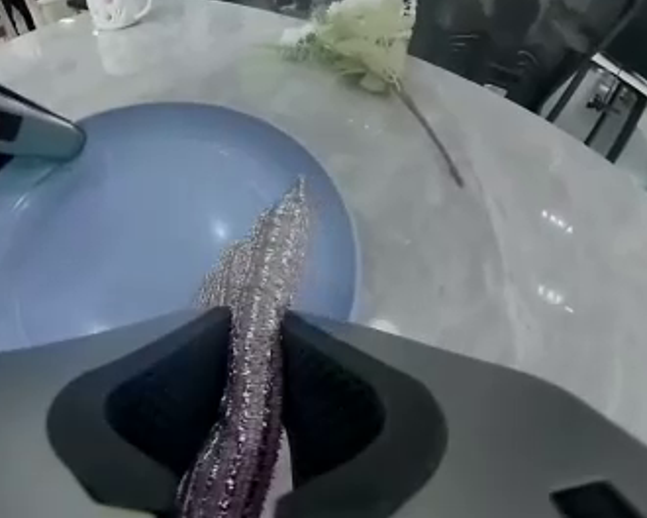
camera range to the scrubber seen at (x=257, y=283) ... 0.105 metres
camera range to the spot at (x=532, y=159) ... 0.315 metres
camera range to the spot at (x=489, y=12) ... 0.477 metres
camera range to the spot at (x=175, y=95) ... 0.260 metres
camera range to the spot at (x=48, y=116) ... 0.134 metres
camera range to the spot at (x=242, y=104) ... 0.269 metres
